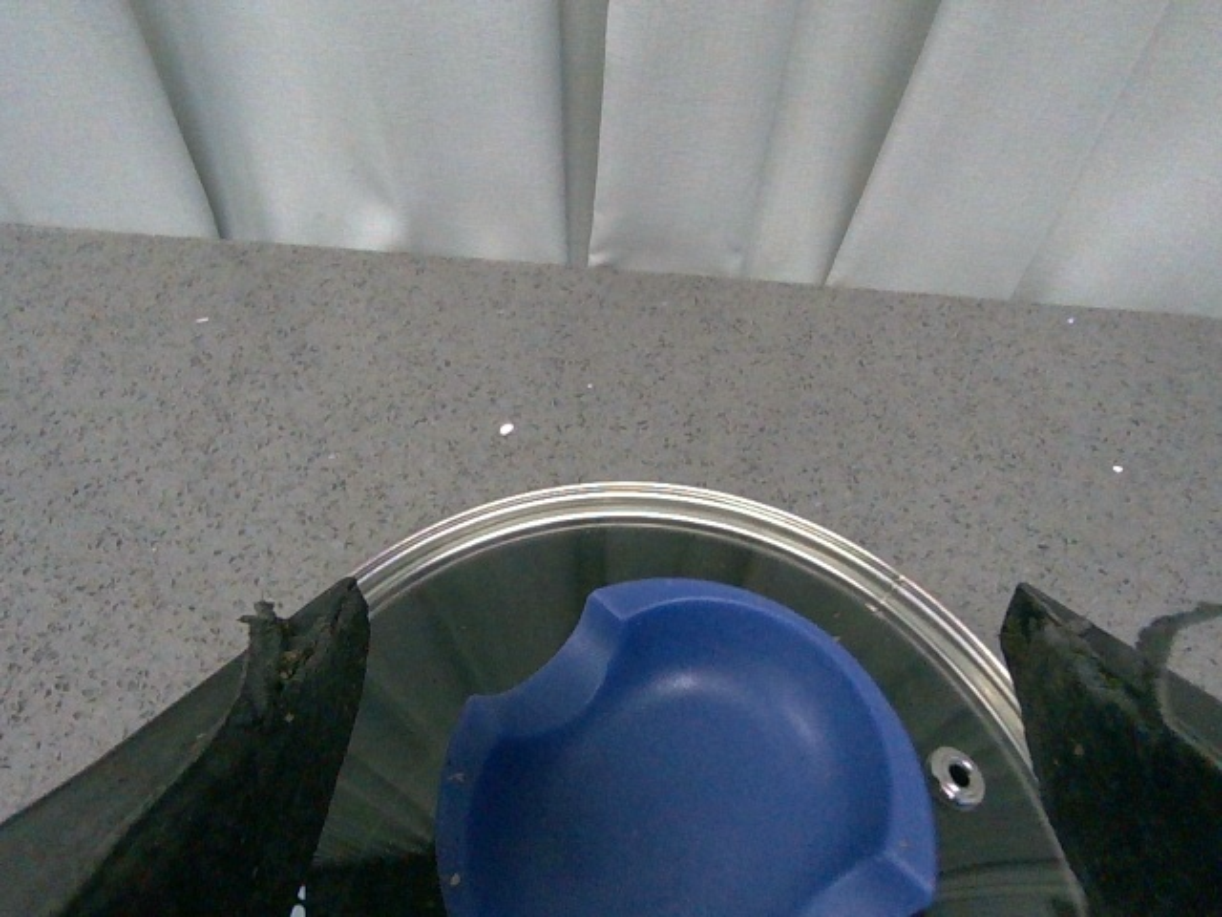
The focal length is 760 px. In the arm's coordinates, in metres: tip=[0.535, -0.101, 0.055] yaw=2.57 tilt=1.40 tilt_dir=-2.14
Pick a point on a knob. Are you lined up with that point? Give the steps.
Knob: pixel (688, 747)
Spot straight below the gripper: (685, 623)
Error right in the picture ≈ 0.001 m
Error up in the picture ≈ -0.012 m
Picture right, in the arm's axes = (cos(yaw), sin(yaw)) = (cos(2.57), sin(2.57)) = (-0.841, 0.541)
Picture up, in the arm's axes = (-sin(yaw), cos(yaw)) = (-0.541, -0.841)
Move = error right · picture right + error up · picture up = 0.001 · (-0.841, 0.541) + (-0.012) · (-0.541, -0.841) = (0.006, 0.011) m
New position = tip + move = (0.535, -0.101) + (0.006, 0.011) = (0.541, -0.090) m
Length of the move = √(0.006² + 0.011²) = 0.013 m
Lined up (within 0.02 m)? 0.013 < 0.02, so yes
